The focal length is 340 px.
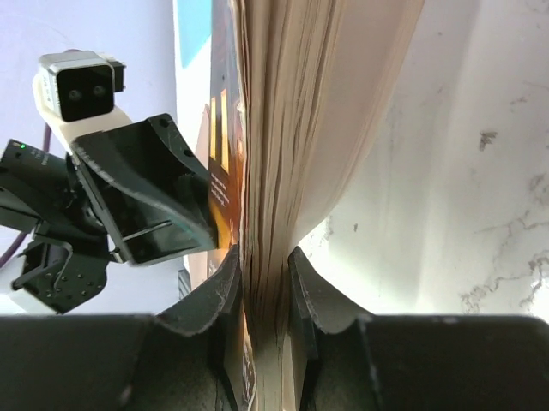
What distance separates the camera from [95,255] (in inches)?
12.57

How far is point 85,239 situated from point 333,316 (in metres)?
0.310

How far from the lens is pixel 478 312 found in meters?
0.159

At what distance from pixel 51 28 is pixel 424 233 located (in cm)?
73.8

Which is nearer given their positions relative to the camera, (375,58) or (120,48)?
(375,58)

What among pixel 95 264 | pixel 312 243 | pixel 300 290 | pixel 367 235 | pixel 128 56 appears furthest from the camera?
pixel 128 56

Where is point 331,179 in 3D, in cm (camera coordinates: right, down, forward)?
(2.3, -1.0, 12.9)

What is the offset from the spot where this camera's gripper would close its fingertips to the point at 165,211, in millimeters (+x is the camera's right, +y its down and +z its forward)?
(-69, -18, 72)

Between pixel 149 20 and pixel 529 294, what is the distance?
2.547 feet

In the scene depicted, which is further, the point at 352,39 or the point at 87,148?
the point at 87,148

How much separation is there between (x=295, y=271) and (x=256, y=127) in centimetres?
5.0

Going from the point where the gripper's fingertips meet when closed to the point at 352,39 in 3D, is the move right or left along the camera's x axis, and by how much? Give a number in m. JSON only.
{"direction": "right", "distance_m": 0.027}

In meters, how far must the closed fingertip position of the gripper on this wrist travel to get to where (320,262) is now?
0.135

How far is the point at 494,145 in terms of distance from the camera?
0.146 meters

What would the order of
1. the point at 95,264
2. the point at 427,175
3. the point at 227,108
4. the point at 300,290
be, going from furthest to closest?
the point at 95,264 → the point at 427,175 → the point at 227,108 → the point at 300,290

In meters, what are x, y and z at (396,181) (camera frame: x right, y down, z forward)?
(0.073, -0.015, 0.197)

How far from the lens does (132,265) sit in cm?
24.1

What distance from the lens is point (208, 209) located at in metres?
0.227

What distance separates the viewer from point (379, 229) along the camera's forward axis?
8.37 inches

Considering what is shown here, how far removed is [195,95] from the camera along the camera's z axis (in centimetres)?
56.5

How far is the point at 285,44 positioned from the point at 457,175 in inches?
4.54

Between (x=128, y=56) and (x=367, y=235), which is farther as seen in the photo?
(x=128, y=56)

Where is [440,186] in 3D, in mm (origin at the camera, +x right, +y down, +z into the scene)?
(86, -10, 172)

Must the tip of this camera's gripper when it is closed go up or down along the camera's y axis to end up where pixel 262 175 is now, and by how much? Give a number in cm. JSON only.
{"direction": "up", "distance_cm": 3.0}

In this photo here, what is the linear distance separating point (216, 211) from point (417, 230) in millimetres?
118

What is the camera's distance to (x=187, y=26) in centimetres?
57.0

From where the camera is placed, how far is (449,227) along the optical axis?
0.554ft
